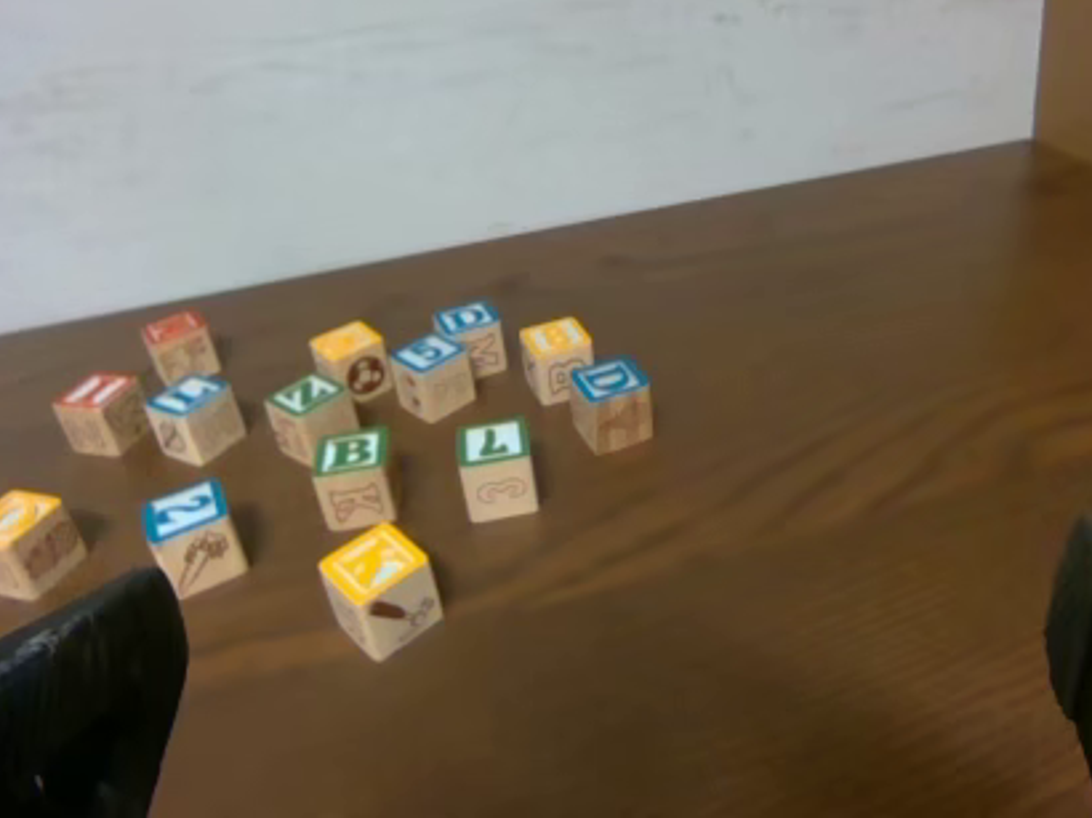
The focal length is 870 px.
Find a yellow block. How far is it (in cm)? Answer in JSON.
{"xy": [382, 555], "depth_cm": 31.0}
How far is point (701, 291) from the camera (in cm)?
53.4
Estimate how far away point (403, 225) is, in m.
0.607
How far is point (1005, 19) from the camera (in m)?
0.684
